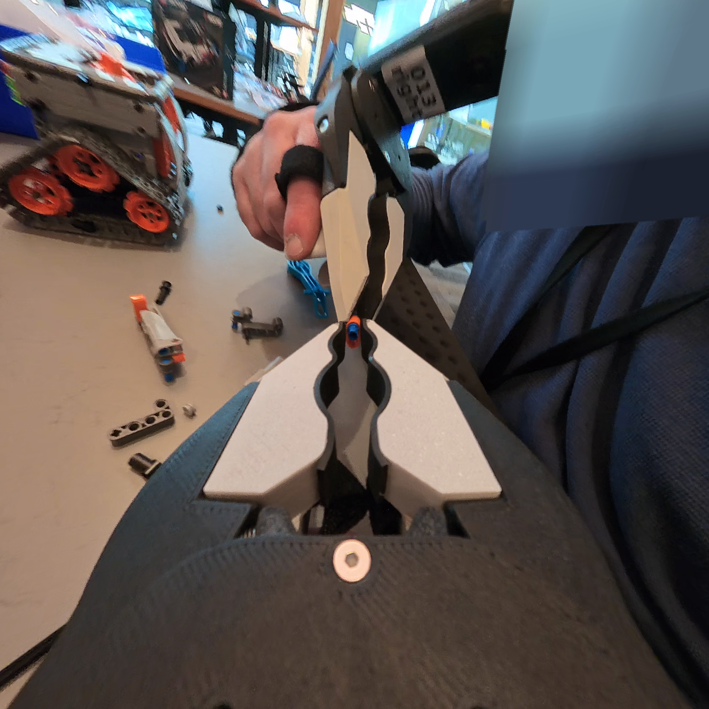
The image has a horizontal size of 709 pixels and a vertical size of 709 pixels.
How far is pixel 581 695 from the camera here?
0.04 m

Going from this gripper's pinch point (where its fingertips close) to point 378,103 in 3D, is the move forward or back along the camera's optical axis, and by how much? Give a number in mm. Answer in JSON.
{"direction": "forward", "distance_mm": 35}

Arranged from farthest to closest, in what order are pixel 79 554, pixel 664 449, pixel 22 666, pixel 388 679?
1. pixel 664 449
2. pixel 79 554
3. pixel 22 666
4. pixel 388 679

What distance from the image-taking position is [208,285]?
27.6 cm

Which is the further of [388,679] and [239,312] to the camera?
[239,312]

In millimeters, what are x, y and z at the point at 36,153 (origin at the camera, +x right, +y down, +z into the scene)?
(-243, -153, 227)

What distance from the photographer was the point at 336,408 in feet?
0.73

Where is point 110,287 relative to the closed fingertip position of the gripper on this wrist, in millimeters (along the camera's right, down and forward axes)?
(-196, -39, 87)

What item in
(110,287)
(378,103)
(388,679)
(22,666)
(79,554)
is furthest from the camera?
(110,287)

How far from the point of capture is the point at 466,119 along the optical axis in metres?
3.81

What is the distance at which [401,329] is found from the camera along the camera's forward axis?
28.3cm

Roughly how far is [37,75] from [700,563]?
49.6cm

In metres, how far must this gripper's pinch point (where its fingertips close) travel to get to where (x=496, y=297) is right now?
0.18

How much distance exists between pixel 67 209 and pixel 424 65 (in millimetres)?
313

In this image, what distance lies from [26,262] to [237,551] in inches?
12.29

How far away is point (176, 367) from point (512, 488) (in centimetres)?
21.3

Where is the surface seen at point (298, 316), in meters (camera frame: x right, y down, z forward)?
(-0.054, -0.037, 0.285)

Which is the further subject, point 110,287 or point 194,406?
point 110,287

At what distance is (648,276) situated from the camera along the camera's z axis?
0.612 ft

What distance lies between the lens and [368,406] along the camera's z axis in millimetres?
235

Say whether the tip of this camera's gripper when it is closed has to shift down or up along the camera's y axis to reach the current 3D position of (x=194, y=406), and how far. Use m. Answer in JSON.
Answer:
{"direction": "down", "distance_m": 0.049}

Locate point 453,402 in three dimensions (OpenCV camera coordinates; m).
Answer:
(0.029, 0.014, 0.087)

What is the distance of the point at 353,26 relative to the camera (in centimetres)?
433.4

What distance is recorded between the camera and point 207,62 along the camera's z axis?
50.25 inches

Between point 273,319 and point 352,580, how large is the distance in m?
0.23

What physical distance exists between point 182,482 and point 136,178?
29.9cm

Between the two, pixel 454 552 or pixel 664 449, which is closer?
pixel 454 552
